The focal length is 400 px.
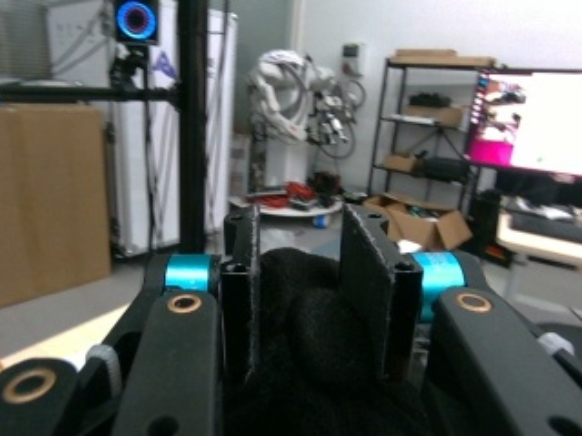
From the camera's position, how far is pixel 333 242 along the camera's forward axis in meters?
2.805

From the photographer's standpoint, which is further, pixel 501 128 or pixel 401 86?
pixel 401 86

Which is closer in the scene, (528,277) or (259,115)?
(528,277)

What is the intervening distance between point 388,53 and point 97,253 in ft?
8.621

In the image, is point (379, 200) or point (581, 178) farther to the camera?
point (379, 200)

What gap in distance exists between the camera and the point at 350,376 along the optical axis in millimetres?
84

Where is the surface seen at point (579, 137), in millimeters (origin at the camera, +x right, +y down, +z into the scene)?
(949, -268, 1373)

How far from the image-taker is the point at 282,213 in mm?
2927

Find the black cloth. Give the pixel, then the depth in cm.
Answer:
[313, 346], 8.6 cm

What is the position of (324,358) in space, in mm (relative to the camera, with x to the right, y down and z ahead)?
(7, 30, 85)

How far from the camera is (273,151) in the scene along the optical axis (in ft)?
10.509

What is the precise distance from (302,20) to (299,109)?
1155 mm

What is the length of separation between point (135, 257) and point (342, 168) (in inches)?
80.79

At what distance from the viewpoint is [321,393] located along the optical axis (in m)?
0.085

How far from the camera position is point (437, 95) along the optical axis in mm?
3039

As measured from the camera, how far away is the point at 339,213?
332.7 cm

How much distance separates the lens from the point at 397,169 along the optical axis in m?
3.103

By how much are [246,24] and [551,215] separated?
262.7 cm
